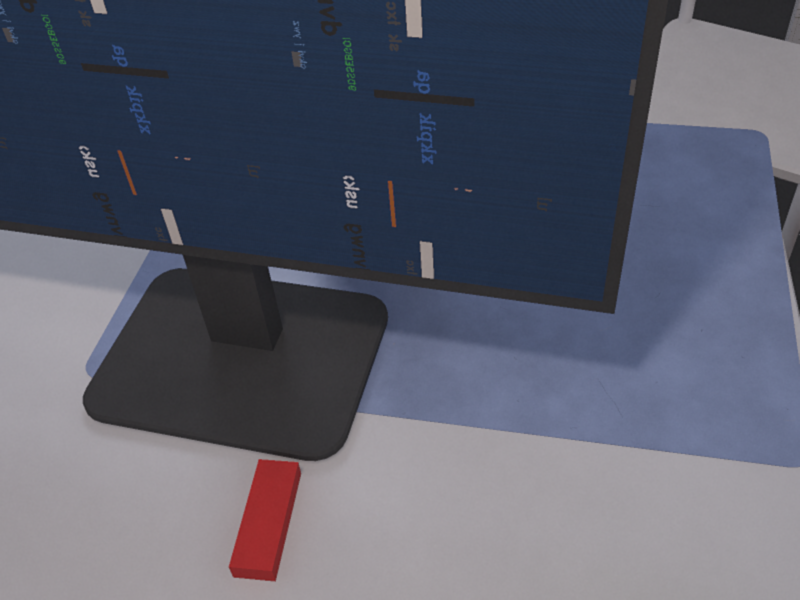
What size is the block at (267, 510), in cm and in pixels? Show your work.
Physical size ≈ 8.6 cm
Edges: (251, 578), (279, 461)
Size in the image = sqrt((279 - 251)^2 + (578 - 461)^2) = 120 px
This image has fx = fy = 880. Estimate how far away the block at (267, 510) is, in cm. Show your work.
Distance = focal length * physical size / size in the image = 880 * 8.6 / 120 = 63.1 cm
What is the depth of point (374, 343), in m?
0.72
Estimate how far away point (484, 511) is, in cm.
62.1
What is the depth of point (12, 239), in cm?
85.5
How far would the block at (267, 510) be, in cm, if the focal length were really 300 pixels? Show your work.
Distance = focal length * physical size / size in the image = 300 * 8.6 / 120 = 21.5 cm
